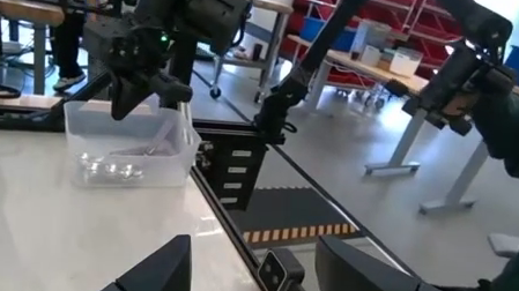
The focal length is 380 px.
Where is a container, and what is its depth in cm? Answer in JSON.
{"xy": [112, 156], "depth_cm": 54.3}
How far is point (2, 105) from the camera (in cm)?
65.8
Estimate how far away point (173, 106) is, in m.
0.674
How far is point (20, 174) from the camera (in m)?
0.533
